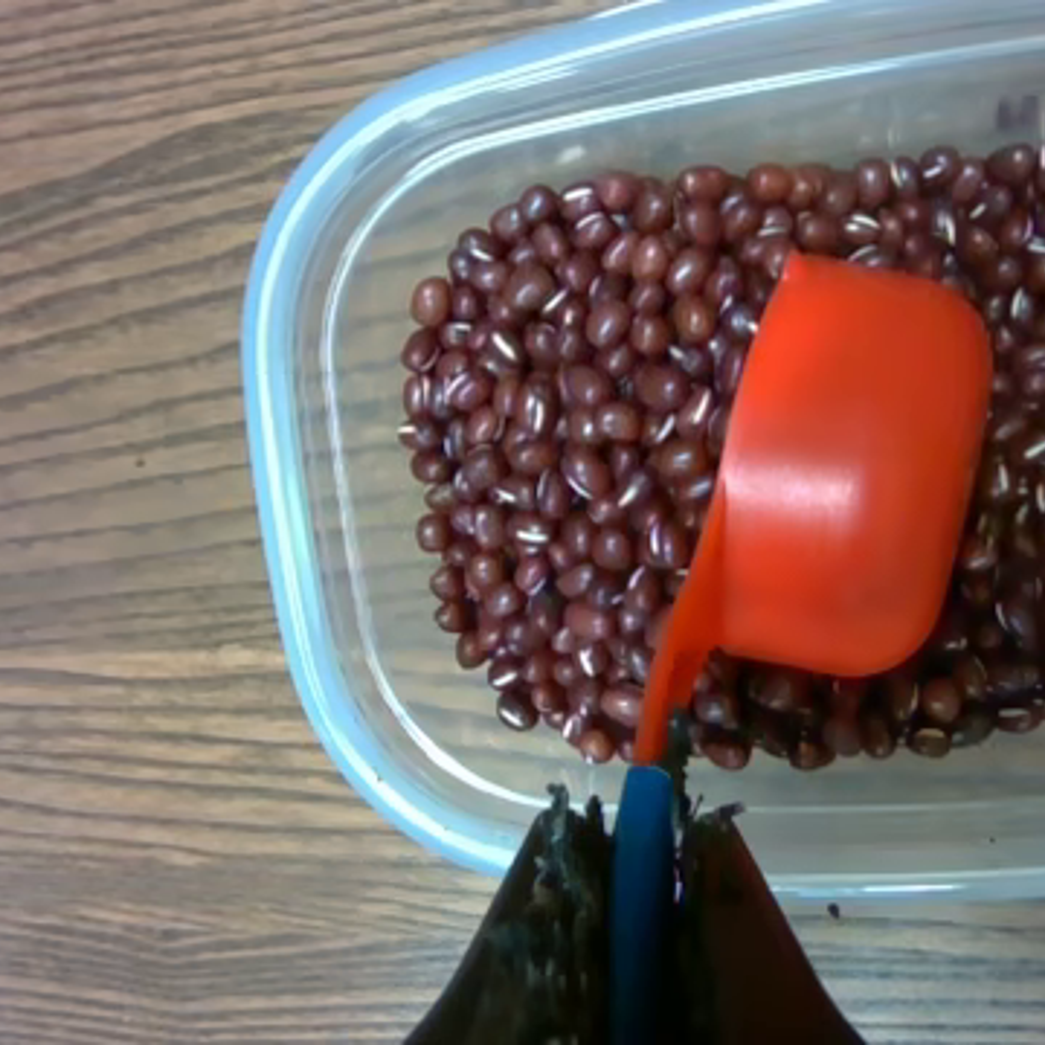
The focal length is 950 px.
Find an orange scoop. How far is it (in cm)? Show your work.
Position in the image: (820, 576)
Opposite edges: (715, 500), (948, 573)
Apparent size = √((948 − 715)² + (573 − 500)²) = 244 px
Physical size ≈ 3.4 cm
Depth = focal length × physical size ÷ apparent size = 950 × 3.4 ÷ 244 = 13.2 cm
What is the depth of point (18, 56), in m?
0.213
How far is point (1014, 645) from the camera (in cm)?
14.9
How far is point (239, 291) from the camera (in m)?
0.210
